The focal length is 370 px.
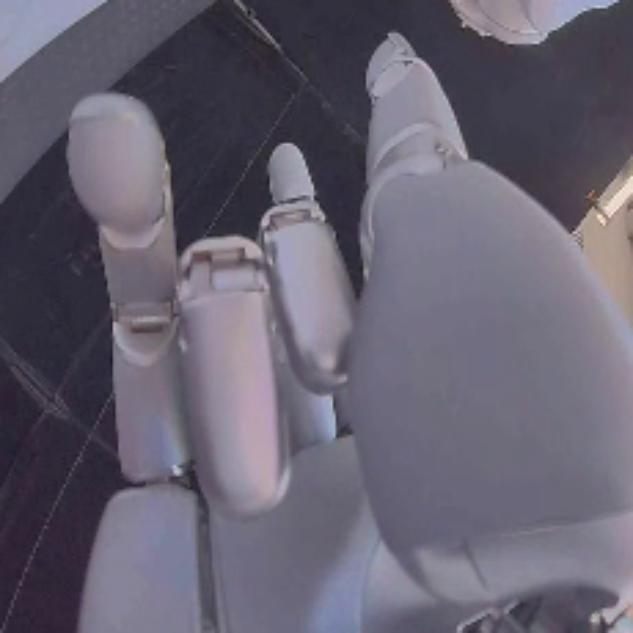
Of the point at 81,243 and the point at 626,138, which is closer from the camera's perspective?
the point at 81,243

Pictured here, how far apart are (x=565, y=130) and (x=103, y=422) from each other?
4.413ft

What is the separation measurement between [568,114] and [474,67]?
1.095ft

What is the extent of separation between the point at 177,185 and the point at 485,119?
84.1 centimetres

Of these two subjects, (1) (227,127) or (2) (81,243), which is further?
(1) (227,127)

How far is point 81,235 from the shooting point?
2.182 ft

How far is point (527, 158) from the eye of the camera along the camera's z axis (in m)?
0.956

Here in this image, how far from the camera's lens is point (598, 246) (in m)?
2.015

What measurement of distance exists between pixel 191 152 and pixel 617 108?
123.9 centimetres

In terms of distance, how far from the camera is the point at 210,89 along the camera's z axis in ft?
2.546

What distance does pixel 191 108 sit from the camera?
2.483 ft

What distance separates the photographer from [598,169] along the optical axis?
0.928 m

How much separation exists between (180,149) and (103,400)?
440 millimetres

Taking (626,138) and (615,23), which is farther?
(626,138)

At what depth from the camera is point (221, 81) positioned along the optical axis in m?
0.789

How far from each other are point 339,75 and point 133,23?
767mm

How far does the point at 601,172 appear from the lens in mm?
930

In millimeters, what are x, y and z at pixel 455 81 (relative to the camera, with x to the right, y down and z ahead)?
(379, -524, 890)

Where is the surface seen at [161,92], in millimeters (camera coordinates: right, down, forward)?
(-351, -361, 711)

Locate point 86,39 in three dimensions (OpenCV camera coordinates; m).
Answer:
(-0.176, -0.144, 0.214)

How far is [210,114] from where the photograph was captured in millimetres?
782
